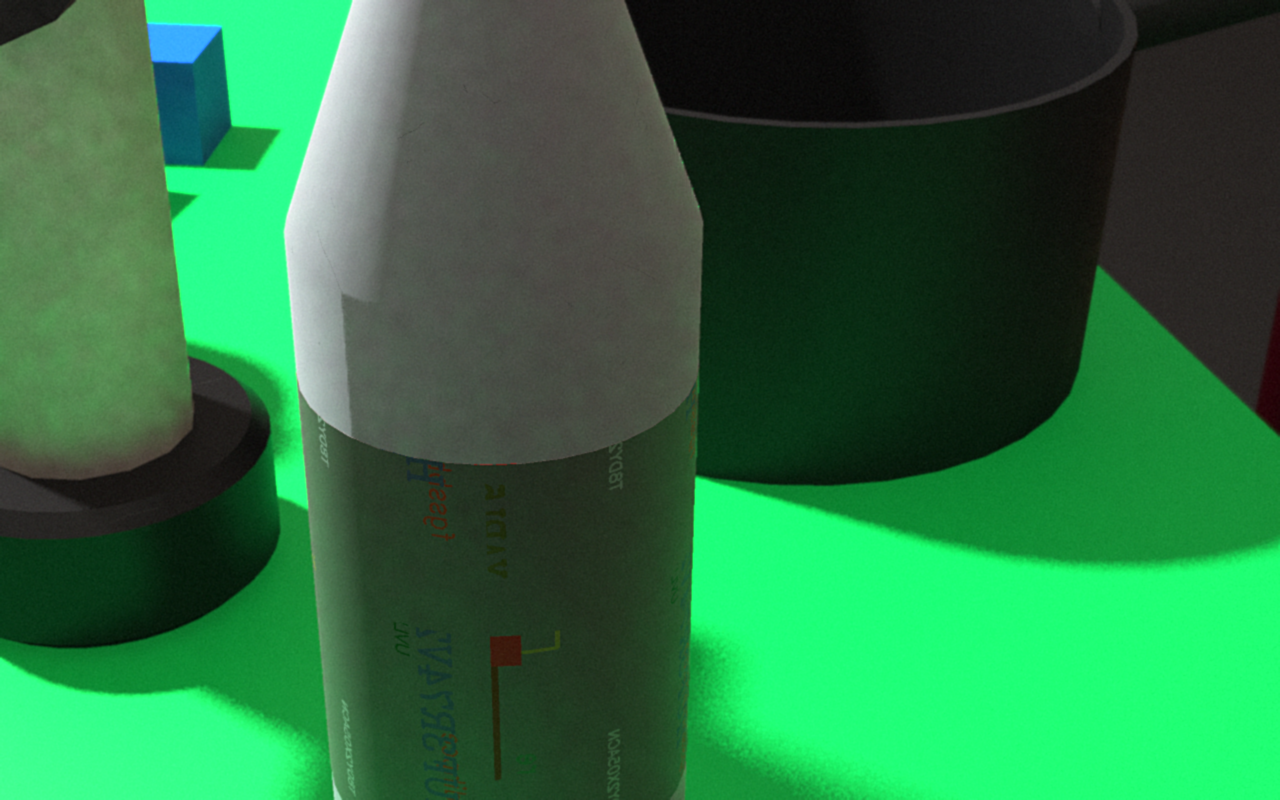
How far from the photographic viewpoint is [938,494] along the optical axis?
0.471 metres

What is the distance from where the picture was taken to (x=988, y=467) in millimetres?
482

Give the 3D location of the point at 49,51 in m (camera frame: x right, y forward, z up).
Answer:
(-0.111, 0.362, 0.066)

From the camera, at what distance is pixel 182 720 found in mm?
394

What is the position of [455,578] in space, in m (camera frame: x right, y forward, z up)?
(-0.026, 0.274, -0.025)

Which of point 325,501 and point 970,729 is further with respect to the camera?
point 970,729

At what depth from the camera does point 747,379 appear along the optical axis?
1.506ft

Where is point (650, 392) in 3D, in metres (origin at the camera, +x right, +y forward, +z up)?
(0.001, 0.270, 0.001)

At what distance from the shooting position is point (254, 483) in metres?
0.422

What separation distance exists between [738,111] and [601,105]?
1.143 feet

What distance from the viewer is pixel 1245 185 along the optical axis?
7.948 ft

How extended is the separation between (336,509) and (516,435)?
0.113 feet

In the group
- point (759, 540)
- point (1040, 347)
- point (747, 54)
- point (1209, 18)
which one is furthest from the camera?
point (747, 54)

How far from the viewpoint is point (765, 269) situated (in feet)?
1.454

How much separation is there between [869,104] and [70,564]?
29.6 cm

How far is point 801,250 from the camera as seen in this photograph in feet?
1.442

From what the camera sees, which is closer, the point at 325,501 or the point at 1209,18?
the point at 325,501

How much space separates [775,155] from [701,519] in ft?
0.296

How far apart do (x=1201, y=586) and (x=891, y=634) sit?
0.075 metres

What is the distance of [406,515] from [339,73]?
62 mm

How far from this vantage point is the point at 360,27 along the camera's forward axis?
0.834ft

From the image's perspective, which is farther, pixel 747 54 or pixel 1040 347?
pixel 747 54

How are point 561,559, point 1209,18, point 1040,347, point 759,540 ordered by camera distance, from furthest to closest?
point 1209,18
point 1040,347
point 759,540
point 561,559
